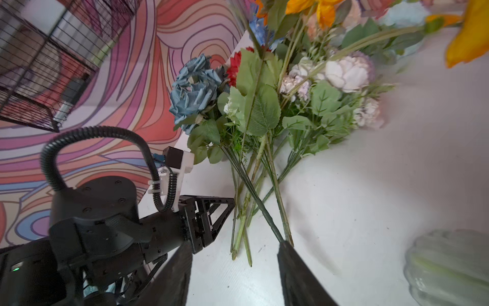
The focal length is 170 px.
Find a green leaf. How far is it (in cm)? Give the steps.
Location: (298, 122)
Opposite edges: (282, 120), (311, 123)
Size in pixels = sqrt((311 - 282)**2 + (123 - 120)**2) = 29 px
Actual size ~ 4.4 cm
Distance = focal length * actual size / size in pixels = 170 * 4.4 / 29 = 25.8 cm
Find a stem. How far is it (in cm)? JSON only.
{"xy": [269, 150], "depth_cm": 30.4}
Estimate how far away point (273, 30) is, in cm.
27.6
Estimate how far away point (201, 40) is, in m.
0.544
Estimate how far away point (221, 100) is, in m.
0.303
